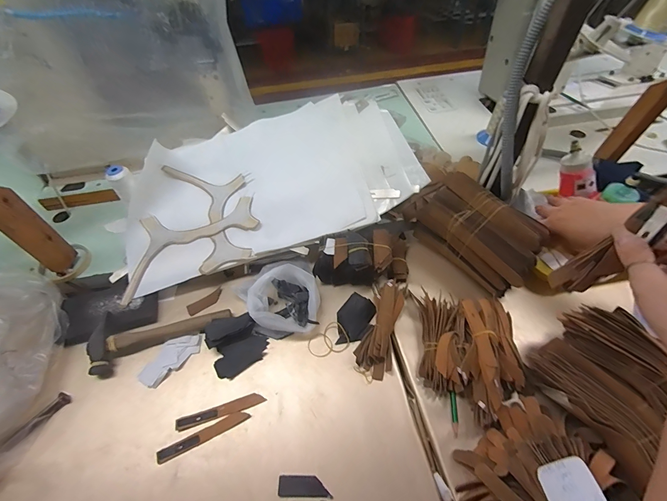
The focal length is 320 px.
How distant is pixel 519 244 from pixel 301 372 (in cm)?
38.0

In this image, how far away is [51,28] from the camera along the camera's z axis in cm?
53.3

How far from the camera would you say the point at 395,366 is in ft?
1.616

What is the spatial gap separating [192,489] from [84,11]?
0.742 meters

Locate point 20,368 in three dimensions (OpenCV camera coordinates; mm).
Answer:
(-442, 167, 454)

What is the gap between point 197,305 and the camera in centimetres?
56.8

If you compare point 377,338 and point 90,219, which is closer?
point 377,338

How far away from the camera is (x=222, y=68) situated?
676mm

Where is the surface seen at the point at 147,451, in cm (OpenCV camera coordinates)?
(-25.1, 27.3, 43.5)

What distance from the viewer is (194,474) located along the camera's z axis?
1.370ft

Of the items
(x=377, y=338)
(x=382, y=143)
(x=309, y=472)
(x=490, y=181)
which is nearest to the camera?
(x=309, y=472)

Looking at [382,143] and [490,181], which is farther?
[382,143]

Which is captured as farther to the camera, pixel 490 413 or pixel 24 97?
pixel 24 97

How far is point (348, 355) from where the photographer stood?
1.650 feet

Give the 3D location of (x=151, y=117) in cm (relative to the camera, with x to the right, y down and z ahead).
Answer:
(-36.9, -27.0, 65.6)

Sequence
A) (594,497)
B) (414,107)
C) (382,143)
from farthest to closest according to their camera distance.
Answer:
(414,107), (382,143), (594,497)

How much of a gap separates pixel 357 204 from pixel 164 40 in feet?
1.487

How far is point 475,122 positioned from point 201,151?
668 mm

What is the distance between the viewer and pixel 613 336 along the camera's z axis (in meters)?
0.401

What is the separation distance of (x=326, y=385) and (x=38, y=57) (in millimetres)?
727

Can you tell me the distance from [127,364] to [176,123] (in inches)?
18.99

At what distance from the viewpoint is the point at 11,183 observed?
667mm

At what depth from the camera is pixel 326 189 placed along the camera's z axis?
0.623 m
